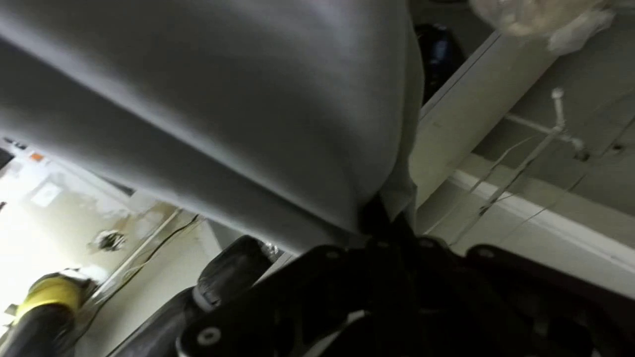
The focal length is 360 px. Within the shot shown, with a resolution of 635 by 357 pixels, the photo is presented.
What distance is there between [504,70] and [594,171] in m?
0.494

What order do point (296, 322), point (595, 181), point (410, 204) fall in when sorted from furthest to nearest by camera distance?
point (595, 181), point (410, 204), point (296, 322)

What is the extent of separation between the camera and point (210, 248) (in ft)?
6.434

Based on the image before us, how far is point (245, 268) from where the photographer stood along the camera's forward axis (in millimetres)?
1348

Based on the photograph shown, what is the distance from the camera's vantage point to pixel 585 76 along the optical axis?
1.523 metres

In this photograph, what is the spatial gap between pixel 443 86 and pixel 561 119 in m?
0.445

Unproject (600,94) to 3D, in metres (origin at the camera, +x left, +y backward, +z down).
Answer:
(-1.124, -1.462, -0.344)

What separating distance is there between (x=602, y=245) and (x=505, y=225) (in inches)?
9.85

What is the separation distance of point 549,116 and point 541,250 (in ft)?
2.271

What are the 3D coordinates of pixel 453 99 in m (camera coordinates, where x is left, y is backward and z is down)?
(-0.487, -1.330, -0.297)

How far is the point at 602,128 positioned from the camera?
1.399 m

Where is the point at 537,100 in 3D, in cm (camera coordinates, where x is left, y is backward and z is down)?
(-93.0, -155.6, -34.1)

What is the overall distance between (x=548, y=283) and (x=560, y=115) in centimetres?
148.6

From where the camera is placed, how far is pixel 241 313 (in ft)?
0.304

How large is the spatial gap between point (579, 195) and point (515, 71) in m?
0.549

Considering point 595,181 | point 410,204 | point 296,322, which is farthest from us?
point 595,181

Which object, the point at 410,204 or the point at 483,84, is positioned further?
the point at 483,84

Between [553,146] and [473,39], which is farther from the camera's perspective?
[473,39]

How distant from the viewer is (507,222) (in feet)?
3.868

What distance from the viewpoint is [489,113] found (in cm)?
149.2

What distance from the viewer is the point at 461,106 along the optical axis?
1372 mm

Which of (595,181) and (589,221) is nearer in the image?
(589,221)

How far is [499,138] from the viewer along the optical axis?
1.537 metres
